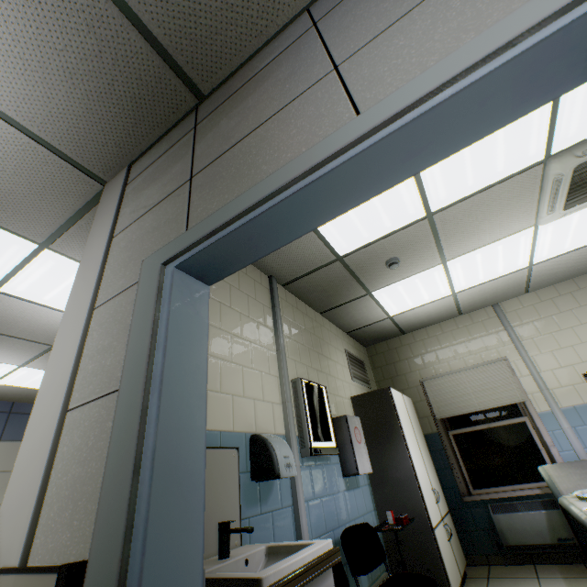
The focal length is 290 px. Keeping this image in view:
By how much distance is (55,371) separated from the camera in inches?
54.1

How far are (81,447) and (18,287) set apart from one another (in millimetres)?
2894

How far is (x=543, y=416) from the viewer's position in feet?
13.5

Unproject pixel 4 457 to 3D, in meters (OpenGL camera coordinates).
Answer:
(-5.32, -3.01, -5.40)

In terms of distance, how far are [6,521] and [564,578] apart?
4.96m

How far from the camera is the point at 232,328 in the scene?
248 cm

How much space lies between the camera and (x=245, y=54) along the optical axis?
1.64 m

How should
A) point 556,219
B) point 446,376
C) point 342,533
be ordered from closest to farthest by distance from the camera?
point 342,533
point 556,219
point 446,376

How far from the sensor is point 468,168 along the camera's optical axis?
8.23 ft

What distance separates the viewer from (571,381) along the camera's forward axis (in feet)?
13.4

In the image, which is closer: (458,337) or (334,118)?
(334,118)

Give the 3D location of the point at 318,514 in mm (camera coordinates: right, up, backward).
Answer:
(215, -1876, -2496)

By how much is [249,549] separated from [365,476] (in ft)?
8.09

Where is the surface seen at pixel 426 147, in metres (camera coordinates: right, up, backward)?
(0.41, 0.45, -0.91)

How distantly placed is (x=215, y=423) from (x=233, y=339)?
0.68 m

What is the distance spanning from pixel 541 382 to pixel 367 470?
302cm

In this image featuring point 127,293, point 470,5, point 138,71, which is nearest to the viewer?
point 470,5

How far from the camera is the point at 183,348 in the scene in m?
1.09

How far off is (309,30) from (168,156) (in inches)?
39.9

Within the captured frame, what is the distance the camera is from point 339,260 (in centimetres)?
338

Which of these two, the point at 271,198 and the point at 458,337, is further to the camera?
the point at 458,337

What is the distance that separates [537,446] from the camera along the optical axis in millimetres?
4098

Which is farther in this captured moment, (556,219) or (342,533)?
(556,219)
